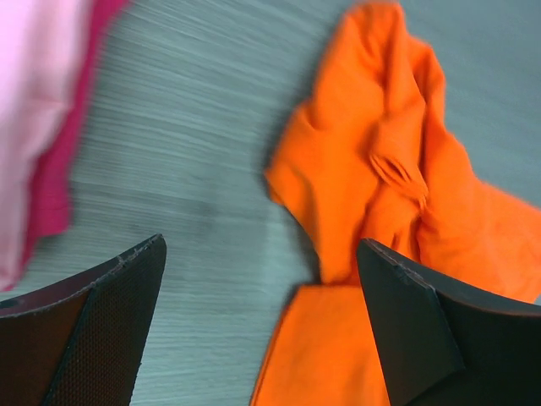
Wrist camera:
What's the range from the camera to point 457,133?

around 12.5 in

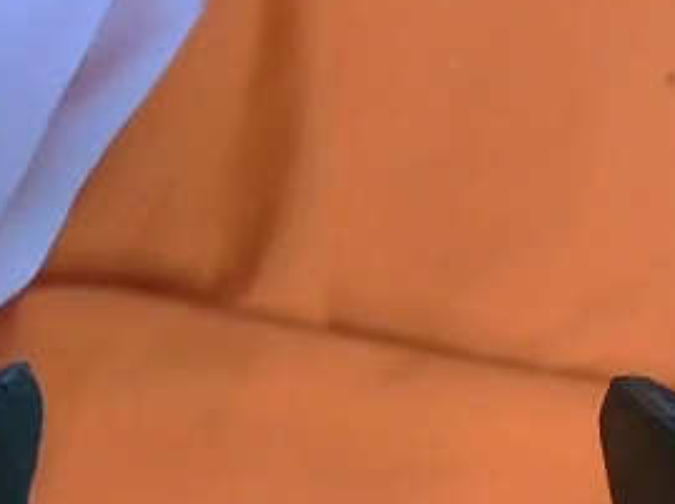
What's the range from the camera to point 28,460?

around 5.6 in

